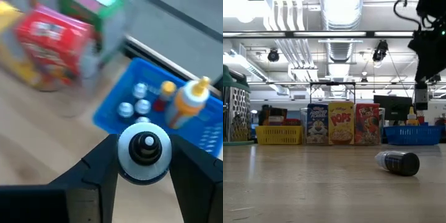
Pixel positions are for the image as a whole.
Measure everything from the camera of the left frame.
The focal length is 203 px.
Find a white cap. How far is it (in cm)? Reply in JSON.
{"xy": [161, 167], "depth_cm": 9.3}
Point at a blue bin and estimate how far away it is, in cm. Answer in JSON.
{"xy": [212, 133], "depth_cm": 28.1}
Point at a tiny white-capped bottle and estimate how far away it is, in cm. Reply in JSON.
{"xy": [143, 151], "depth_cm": 9.2}
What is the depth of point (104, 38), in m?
0.250
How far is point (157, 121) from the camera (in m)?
0.308
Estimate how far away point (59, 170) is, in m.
0.277
